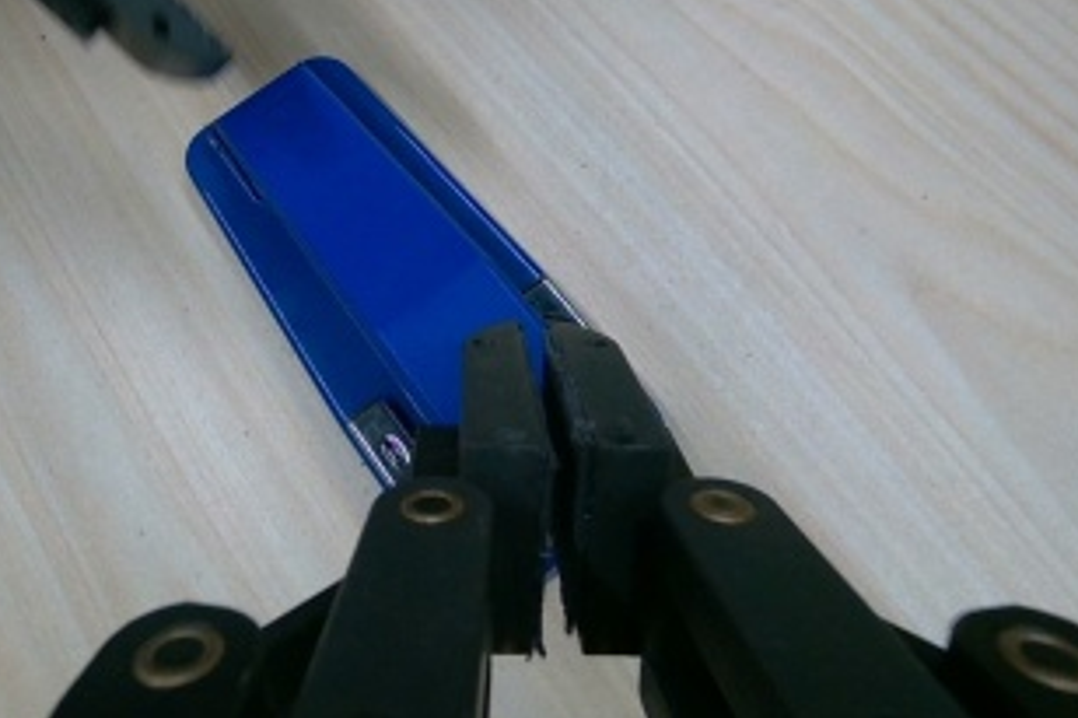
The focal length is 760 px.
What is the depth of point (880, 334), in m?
0.171
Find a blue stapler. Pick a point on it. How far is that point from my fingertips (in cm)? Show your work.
Where the fingertips would meet: at (527, 398), depth ≈ 11.2 cm
Blue stapler: at (390, 271), depth ≈ 16.5 cm
Ahead = object depth − fingertip depth = 16.5 − 11.2 = 5.3 cm
Right of the fingertips ≈ -2.5 cm
Down from the fingertips ≈ -2.3 cm
Straight-line distance = √(ahead² + right² + down²) = √(5.3² + (-2.5)² + (-2.3)²) = 6.3 cm
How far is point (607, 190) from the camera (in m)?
0.185
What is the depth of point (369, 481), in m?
0.171
